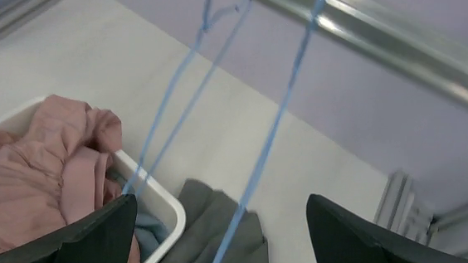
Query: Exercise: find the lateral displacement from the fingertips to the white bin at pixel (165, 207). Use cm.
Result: 9.1 cm left.
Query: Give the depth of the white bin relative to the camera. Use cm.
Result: 51.1 cm.
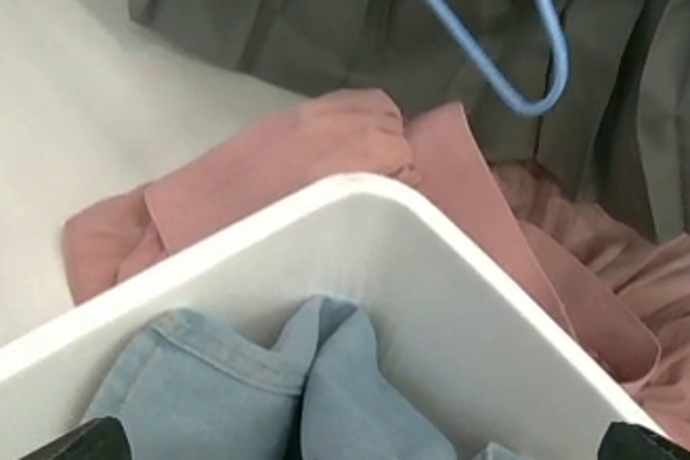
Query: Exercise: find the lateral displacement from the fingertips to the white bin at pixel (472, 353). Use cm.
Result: 4.9 cm right.
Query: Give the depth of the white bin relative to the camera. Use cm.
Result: 42.8 cm.
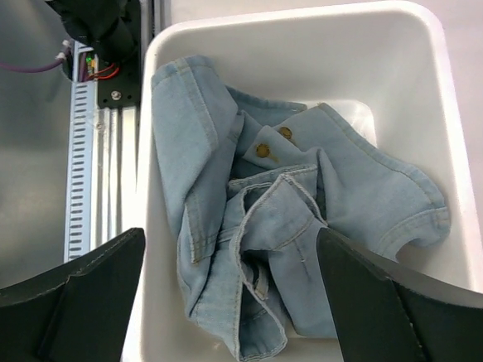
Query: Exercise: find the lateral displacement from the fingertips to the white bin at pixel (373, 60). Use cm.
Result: 15.6 cm right.
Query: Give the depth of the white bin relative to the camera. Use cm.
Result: 35.2 cm.
